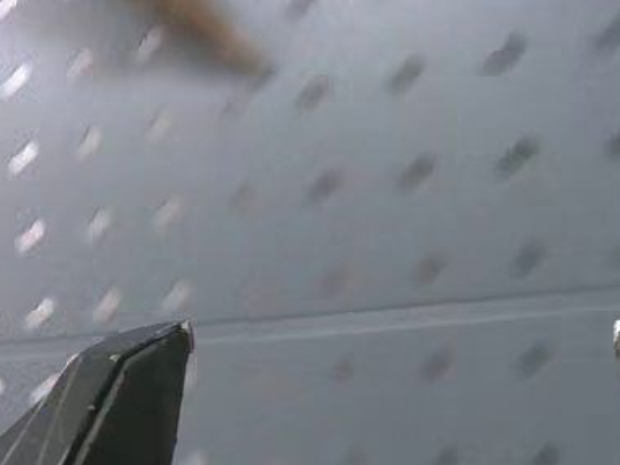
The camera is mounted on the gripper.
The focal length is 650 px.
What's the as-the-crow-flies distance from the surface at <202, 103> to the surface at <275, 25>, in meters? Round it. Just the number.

0.03

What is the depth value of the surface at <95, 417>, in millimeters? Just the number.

70

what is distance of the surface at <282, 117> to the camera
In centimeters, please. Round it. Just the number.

17

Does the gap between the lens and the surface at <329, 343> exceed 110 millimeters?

Yes

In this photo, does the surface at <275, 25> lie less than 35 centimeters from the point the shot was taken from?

Yes

